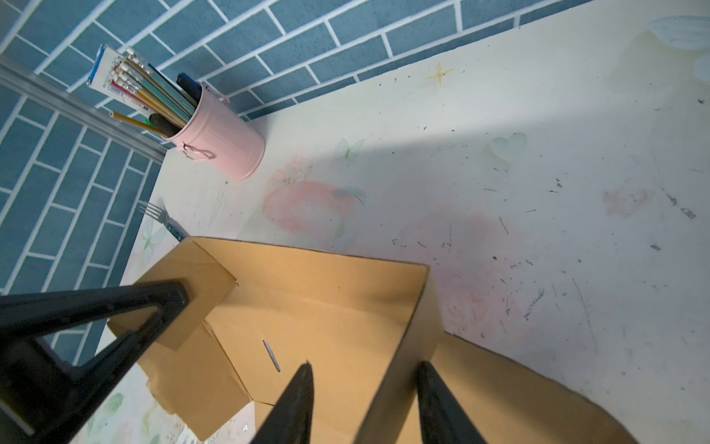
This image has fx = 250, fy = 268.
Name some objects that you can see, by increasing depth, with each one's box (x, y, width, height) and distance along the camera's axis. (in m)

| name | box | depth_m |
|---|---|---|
| pencil | [118, 73, 69, 55] | 0.282 |
| pencil | [126, 53, 70, 63] | 0.285 |
| pencil | [119, 60, 72, 64] | 0.297 |
| pink metal bucket | [168, 87, 97, 94] | 0.370 |
| metal fork | [137, 202, 50, 40] | 0.540 |

